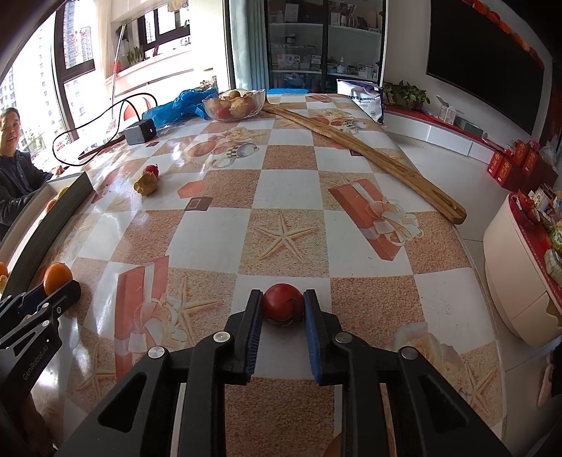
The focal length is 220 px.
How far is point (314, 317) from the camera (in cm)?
9.2
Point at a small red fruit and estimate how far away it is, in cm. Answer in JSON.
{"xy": [283, 305], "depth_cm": 10.8}
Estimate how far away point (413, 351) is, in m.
0.064
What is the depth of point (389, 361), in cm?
6.6
